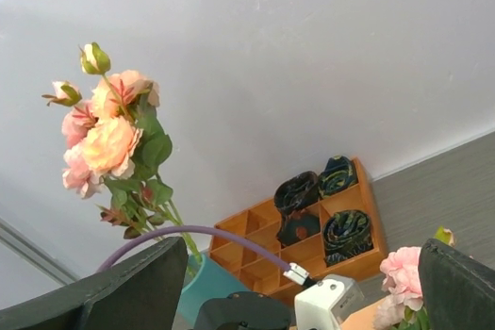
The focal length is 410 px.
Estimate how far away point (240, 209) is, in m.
0.883
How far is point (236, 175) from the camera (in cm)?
83.0
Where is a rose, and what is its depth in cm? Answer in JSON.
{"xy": [113, 137], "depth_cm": 41.6}
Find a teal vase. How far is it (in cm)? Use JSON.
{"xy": [213, 283], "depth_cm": 49.6}
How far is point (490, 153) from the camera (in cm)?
69.1
